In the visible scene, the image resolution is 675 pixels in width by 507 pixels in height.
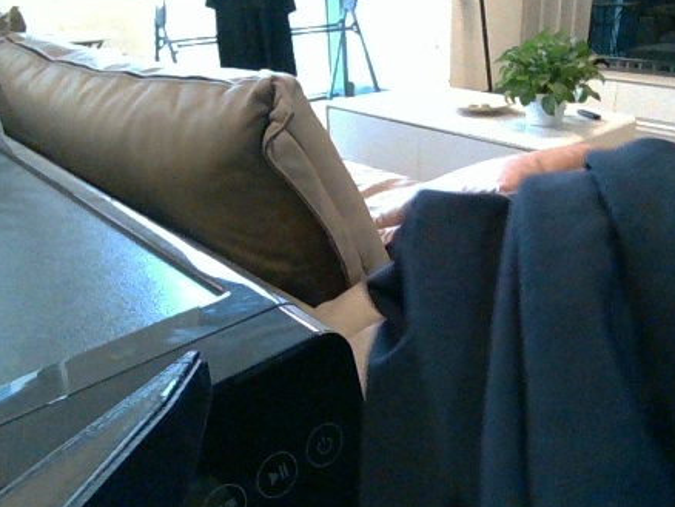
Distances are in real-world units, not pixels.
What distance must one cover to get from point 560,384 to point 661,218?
0.058 metres

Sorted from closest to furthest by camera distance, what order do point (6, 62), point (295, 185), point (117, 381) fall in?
point (117, 381) → point (295, 185) → point (6, 62)

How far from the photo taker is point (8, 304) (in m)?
0.312

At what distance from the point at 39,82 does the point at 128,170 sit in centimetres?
31.2

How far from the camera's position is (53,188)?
1.587 ft

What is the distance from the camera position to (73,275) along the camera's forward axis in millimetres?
340

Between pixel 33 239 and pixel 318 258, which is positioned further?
pixel 318 258

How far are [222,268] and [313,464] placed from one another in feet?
0.376

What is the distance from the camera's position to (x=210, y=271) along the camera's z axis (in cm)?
32.5

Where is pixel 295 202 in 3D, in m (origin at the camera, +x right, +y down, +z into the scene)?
(-0.041, -0.051, 0.624)

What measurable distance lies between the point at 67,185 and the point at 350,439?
32.5 cm

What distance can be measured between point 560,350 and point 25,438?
6.87 inches

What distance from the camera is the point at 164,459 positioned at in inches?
3.45

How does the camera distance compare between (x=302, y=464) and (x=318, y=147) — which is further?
(x=318, y=147)

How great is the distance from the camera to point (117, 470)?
0.249 feet

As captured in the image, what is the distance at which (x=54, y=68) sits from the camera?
0.911 metres

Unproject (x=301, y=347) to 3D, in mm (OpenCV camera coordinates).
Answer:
(-14, 38, 250)

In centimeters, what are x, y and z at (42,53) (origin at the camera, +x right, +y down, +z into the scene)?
(-44.4, -30.3, 97.3)

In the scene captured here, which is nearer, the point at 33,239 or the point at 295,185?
the point at 33,239

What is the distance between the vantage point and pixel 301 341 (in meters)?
0.253

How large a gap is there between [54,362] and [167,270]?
8.6cm

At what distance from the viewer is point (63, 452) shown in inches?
3.07

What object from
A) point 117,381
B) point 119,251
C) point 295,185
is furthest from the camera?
point 295,185
